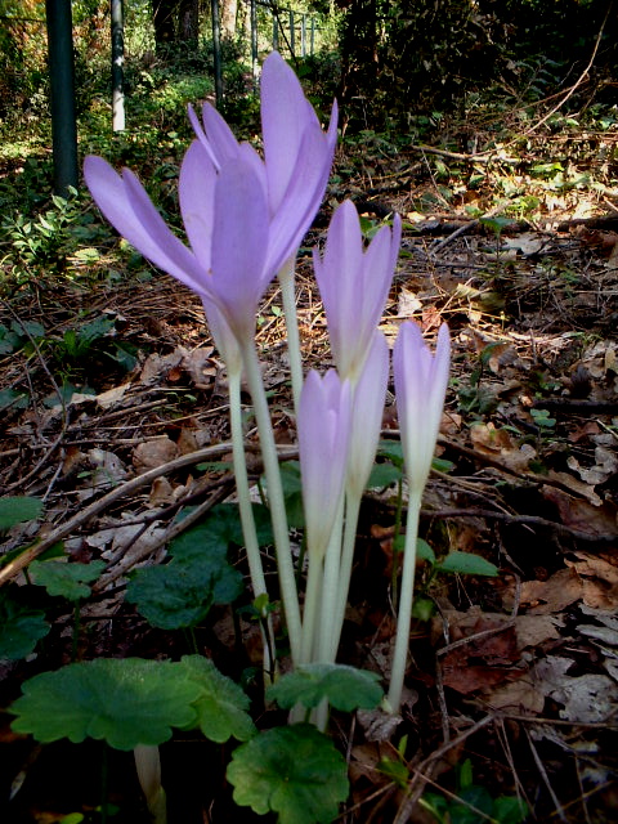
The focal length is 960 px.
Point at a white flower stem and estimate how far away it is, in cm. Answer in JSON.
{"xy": [276, 497], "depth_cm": 30.3}
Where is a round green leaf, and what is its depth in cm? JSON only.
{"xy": [108, 702], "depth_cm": 27.8}
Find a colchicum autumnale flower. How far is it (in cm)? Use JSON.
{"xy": [416, 457], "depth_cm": 32.0}
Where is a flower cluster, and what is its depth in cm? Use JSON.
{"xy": [352, 290], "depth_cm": 30.9}
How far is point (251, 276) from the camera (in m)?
0.279
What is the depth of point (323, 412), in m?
0.282
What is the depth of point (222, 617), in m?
0.408
